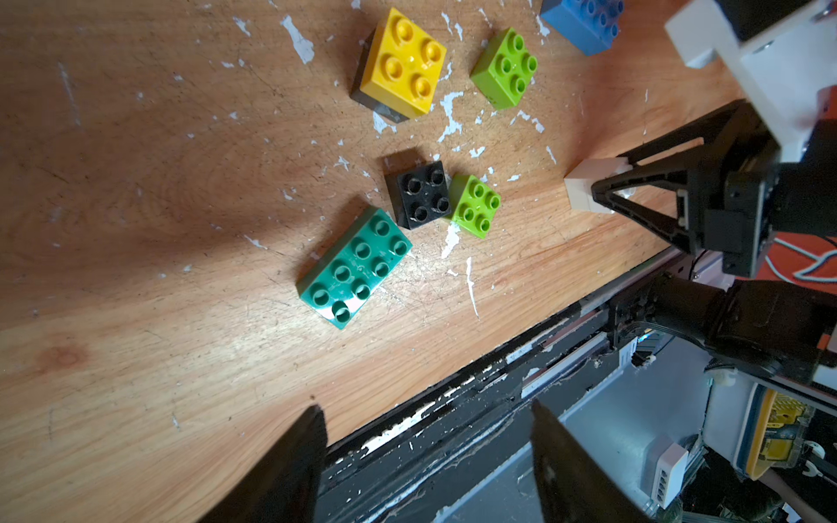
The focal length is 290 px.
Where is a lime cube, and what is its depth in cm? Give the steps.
Position in the image: (476, 206)
Endpoints: (460, 226), (481, 182)
Span in pixels = sqrt((481 - 460)^2 + (226 - 182)^2) = 49 px
Real span: about 3.1 cm
Depth = focal length * real span / span in pixels = 290 * 3.1 / 49 = 18.3 cm
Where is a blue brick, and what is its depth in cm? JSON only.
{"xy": [584, 22], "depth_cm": 21.4}
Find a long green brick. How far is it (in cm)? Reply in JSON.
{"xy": [355, 266], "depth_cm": 16.8}
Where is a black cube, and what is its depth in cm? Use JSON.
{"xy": [419, 194], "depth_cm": 17.7}
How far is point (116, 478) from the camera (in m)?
0.148
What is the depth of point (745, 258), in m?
0.173
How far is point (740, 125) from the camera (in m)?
0.176
